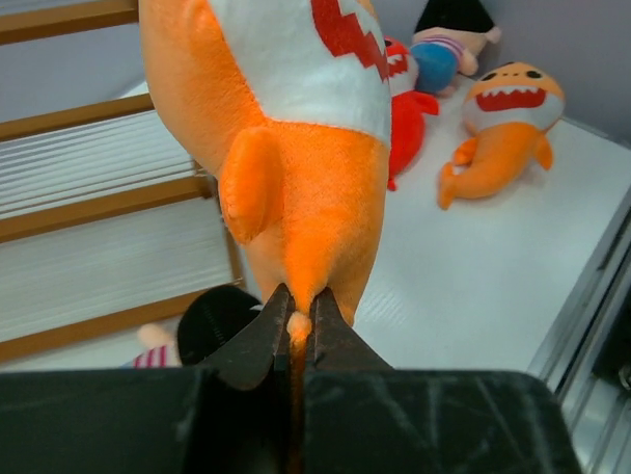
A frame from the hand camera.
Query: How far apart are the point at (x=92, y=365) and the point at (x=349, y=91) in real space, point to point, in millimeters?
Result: 424 millimeters
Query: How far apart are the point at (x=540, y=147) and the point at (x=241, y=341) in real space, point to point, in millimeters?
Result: 533 millimeters
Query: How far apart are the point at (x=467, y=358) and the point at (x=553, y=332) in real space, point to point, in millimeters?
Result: 105 millimeters
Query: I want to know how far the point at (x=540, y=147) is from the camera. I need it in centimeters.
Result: 50.9 centimeters
